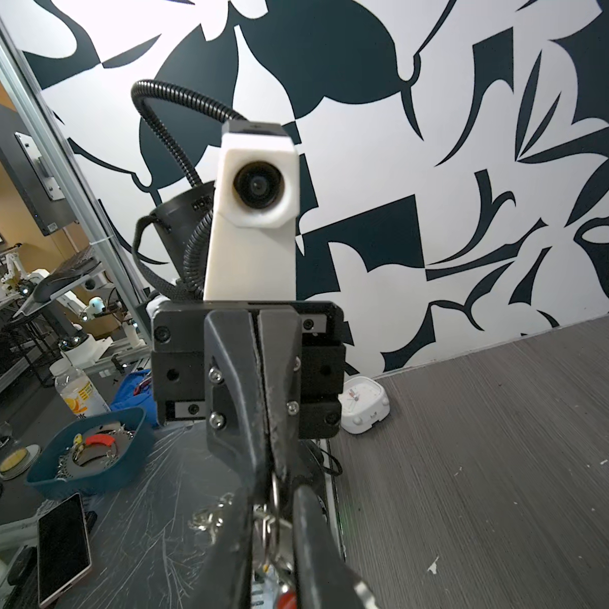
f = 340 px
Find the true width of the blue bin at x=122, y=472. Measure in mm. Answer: 256
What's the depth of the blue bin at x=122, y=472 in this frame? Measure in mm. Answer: 640
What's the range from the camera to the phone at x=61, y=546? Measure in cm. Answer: 55.4
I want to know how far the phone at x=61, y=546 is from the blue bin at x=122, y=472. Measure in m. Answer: 0.129
